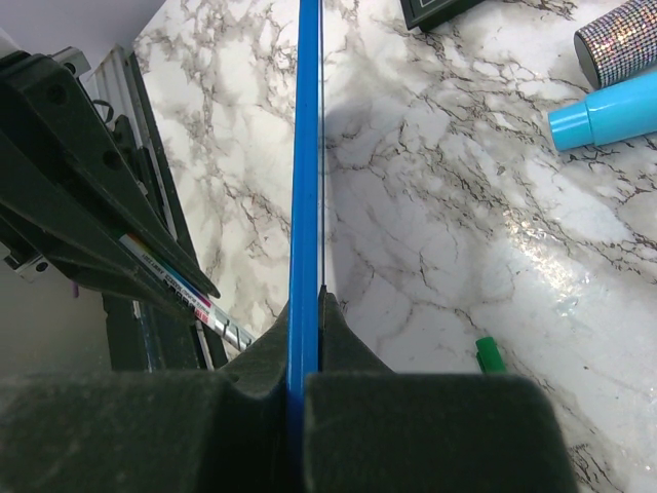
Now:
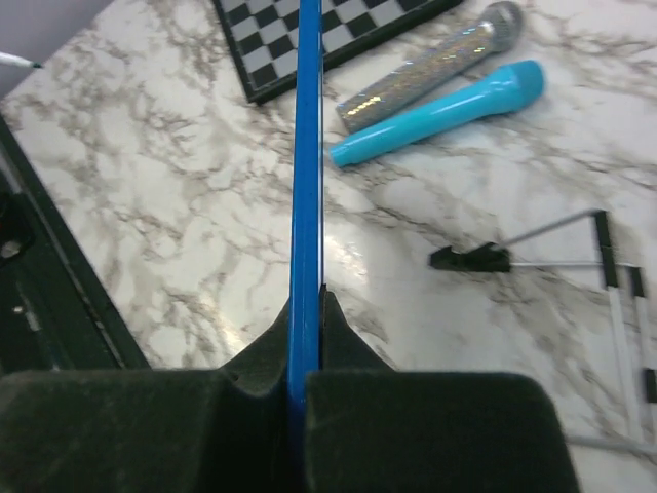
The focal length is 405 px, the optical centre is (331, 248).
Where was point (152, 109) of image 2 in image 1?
[278, 42]
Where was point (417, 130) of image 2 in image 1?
out of view
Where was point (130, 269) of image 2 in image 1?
[233, 266]
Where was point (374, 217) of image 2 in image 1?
[628, 257]
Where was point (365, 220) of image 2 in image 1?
[609, 261]
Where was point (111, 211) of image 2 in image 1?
[220, 181]
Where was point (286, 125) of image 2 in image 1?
[467, 67]
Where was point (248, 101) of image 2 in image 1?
[409, 25]
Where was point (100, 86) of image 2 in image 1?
[224, 14]
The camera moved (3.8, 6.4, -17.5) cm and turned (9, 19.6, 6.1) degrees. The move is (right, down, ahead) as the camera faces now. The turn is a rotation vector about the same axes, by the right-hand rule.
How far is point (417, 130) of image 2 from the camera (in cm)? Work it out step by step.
In image 1: out of view, so can't triangulate
Estimated depth ≈ 43.2 cm
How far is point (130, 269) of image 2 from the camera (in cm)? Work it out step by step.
In image 1: (233, 266)
Lens distortion: small
Corrected for the turn = (233, 266) rotated by (-9, -19.6, -6.1) degrees = (68, 360)
Disparity in y = 360 - 269 = 91 px
Pixels from centre = 360 - 248 = 112 px
Depth = (focal length · move down - pixels from centre · move ahead) / disparity = (405 · 6.4 - 112 · (-17.5)) / 91 = (2592 - (-1960)) / 91 = 4552 / 91 = 50.0 cm
